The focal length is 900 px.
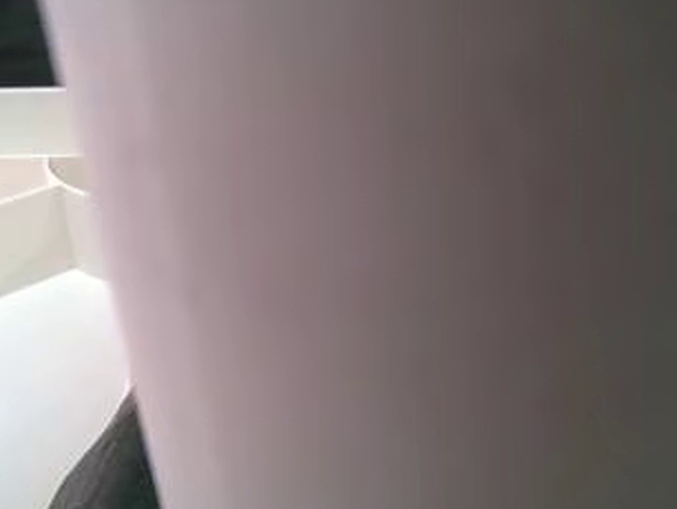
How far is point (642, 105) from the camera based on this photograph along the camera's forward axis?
0.044 m

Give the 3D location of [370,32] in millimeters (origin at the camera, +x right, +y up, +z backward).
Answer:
(2, 11, -44)

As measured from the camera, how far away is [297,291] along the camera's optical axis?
52 millimetres

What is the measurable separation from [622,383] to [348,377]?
0.016 m

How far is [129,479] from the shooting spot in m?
0.068

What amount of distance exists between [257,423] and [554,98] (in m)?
0.027

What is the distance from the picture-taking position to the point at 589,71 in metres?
0.043

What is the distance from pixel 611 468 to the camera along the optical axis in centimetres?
5.3

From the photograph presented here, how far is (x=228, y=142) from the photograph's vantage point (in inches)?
1.97

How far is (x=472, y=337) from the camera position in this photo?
1.96 inches

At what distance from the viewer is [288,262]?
0.051 meters

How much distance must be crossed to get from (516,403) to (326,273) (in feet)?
0.043

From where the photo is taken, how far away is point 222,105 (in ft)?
0.162

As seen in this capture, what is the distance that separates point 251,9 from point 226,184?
0.033 ft

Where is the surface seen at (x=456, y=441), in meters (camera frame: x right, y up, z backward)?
(0.007, -0.011, -0.053)

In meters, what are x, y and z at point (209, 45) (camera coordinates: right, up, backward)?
(-0.007, 0.011, -0.048)

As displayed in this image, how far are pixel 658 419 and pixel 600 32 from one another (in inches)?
0.90
